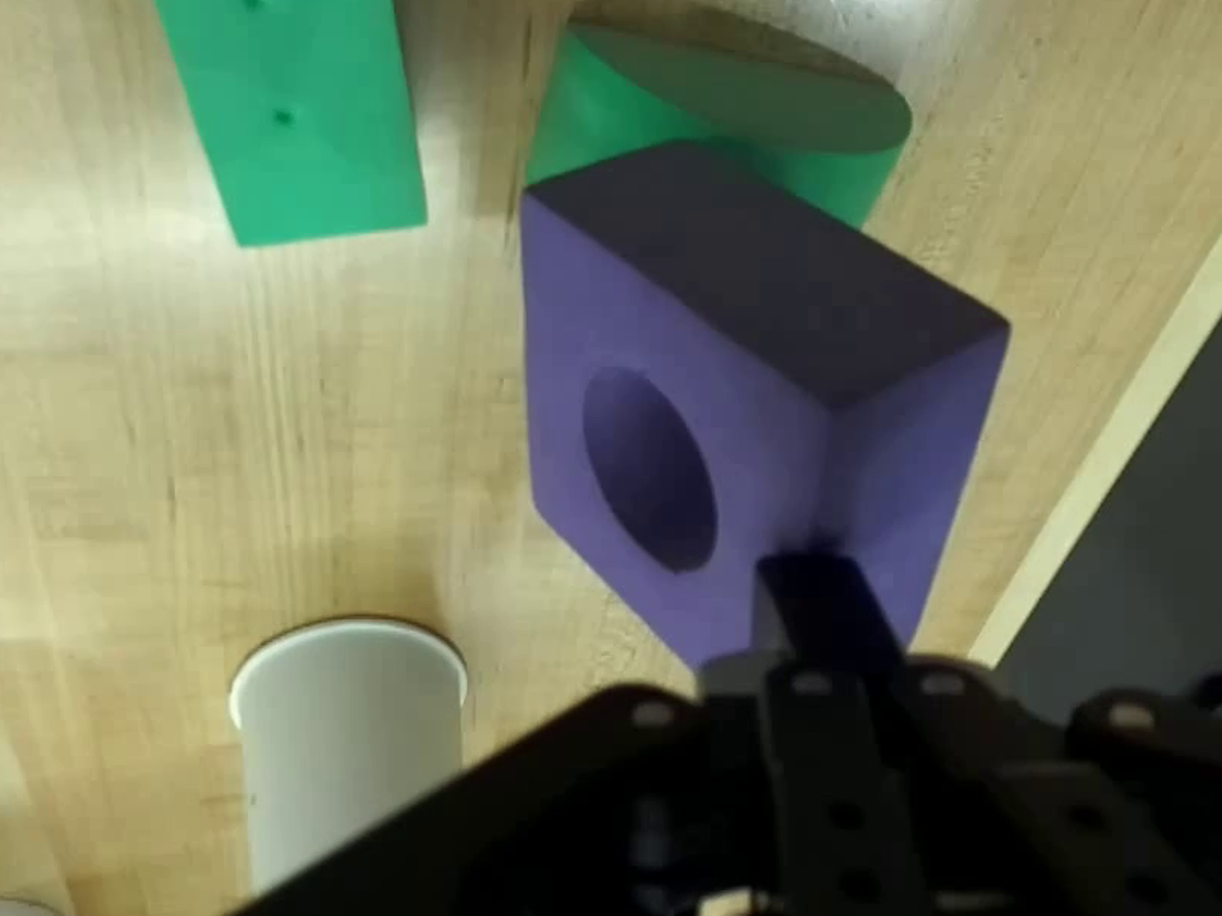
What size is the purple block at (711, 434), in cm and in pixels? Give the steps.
Physical size ≈ 8.1 cm
Edges: (649, 624), (791, 197)
Apparent size = √((791 - 649)² + (624 - 197)²) = 450 px
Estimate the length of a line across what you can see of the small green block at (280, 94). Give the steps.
Physical size ≈ 3.6 cm
Edges: (191, 109), (404, 75)
Apparent size = √((404 - 191)² + (109 - 75)²) = 216 px
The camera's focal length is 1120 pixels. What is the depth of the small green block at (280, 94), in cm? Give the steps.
Distance = focal length × physical size / apparent size = 1120 × 3.6 / 216 = 18.7 cm
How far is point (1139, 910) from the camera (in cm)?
8.5
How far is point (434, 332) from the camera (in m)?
0.278
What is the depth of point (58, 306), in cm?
25.1
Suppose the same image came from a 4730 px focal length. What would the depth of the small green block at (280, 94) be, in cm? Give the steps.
Distance = focal length × physical size / apparent size = 4730 × 3.6 / 216 = 78.8 cm
